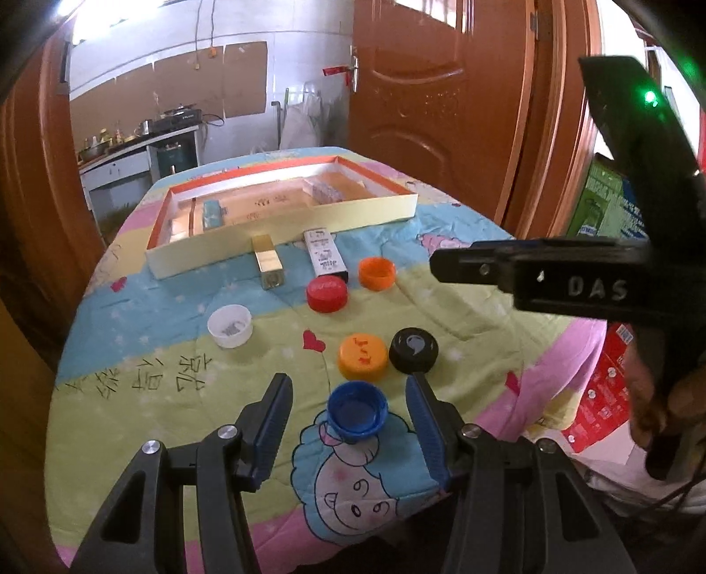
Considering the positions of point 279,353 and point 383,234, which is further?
point 383,234

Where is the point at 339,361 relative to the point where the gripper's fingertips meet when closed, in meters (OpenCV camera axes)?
(-0.006, -0.005, 0.021)

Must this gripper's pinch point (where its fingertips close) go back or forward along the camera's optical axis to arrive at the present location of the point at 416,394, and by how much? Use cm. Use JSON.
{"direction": "back", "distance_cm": 2.9}

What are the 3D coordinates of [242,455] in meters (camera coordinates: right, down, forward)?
(-0.033, 0.044, 0.068)

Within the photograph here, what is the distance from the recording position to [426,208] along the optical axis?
1.154ft

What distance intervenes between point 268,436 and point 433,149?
2.789ft

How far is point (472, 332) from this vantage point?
183 millimetres

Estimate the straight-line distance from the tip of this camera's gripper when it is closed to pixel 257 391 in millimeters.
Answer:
56

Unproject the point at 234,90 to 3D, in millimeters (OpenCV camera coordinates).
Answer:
(-888, -1658, 1417)

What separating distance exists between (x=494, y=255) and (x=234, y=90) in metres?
2.300

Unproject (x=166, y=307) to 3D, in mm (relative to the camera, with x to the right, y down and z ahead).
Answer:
(-150, -1, 185)

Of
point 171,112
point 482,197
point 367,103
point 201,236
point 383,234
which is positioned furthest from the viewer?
point 171,112

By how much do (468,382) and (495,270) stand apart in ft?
0.251

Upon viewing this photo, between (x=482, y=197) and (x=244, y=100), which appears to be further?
(x=244, y=100)

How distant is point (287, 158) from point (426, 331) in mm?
586

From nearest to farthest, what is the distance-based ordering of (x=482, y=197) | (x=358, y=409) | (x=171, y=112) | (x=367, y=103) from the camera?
(x=358, y=409)
(x=482, y=197)
(x=367, y=103)
(x=171, y=112)

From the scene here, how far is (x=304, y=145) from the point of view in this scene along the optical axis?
1359 millimetres

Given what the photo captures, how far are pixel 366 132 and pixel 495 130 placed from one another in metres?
0.618

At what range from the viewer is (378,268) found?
0.724 ft

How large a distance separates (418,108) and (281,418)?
915mm

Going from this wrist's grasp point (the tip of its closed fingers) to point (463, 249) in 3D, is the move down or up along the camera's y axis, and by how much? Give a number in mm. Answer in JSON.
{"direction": "up", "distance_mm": 65}

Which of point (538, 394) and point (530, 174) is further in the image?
point (530, 174)

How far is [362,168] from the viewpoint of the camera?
383 millimetres

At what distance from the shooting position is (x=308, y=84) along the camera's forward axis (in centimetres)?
163.6

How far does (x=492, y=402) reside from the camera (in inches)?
5.58

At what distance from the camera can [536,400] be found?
0.465 ft

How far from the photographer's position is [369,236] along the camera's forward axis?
0.899 feet
